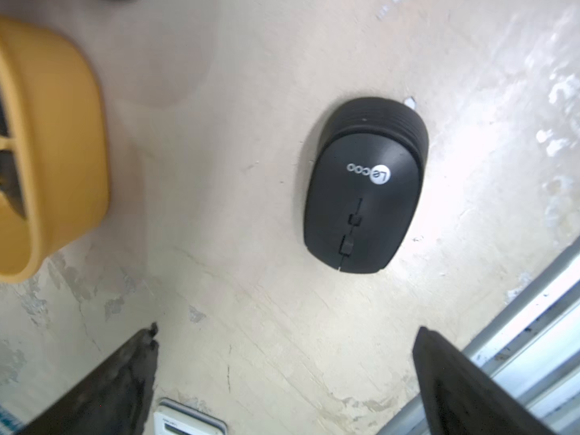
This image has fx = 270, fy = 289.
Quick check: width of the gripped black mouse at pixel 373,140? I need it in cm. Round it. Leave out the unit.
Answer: 5
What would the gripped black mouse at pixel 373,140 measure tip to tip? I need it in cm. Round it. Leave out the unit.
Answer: 9
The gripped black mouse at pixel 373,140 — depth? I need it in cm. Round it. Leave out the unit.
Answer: 13
